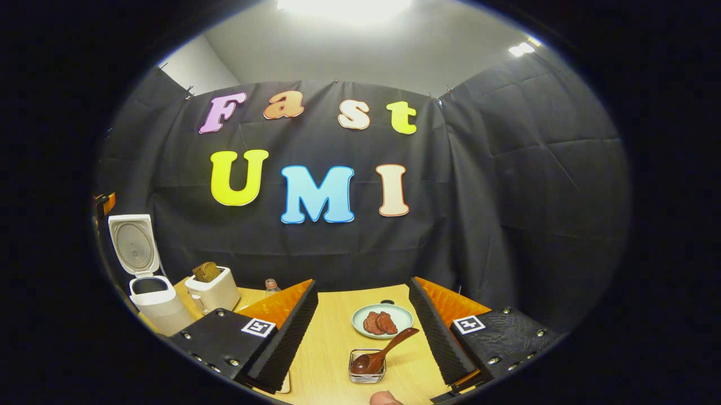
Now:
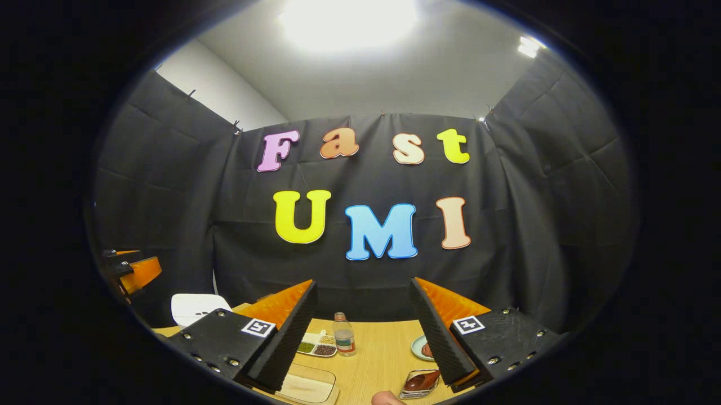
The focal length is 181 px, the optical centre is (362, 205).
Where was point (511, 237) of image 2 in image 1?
[452, 210]
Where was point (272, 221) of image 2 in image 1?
[208, 183]
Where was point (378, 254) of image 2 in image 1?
[314, 217]
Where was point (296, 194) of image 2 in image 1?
[233, 154]
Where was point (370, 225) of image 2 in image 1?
[306, 186]
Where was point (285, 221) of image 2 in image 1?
[220, 183]
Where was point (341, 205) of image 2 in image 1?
[278, 165]
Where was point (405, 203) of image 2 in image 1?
[344, 166]
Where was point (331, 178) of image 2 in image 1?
[271, 138]
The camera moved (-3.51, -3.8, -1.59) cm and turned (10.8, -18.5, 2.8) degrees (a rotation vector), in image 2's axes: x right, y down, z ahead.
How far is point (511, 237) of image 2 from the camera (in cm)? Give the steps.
In image 1: (452, 210)
Lens distortion: too large to triangulate
Estimated depth ≈ 66.7 cm
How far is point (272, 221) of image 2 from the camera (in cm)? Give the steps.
In image 1: (208, 183)
Lens distortion: too large to triangulate
Estimated depth ≈ 89.1 cm
